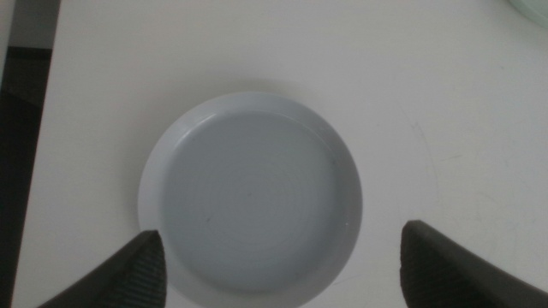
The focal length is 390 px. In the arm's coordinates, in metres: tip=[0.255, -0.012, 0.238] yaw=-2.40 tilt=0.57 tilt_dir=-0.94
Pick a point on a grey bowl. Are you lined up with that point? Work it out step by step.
Grey bowl: at (251, 199)
Going straight down, the gripper lands at: (264, 243)
Error right in the picture ≈ -0.011 m
Error up in the picture ≈ 0.037 m
Picture right, in the arm's axes = (cos(yaw), sin(yaw)) = (cos(-2.40), sin(-2.40)) = (-0.737, -0.675)
Picture up, in the arm's axes = (-sin(yaw), cos(yaw)) = (0.675, -0.737)
Move = error right * picture right + error up * picture up = -0.011 * (-0.737, -0.675) + 0.037 * (0.675, -0.737) = (0.033, -0.020) m
Target = tip + move = (0.255, -0.012) + (0.033, -0.020) = (0.288, -0.032) m
Distance to move = sqrt(0.033^2 + (-0.020)^2) = 0.039 m
Lined up (within 0.02 m)? 0.039 >= 0.02, so no
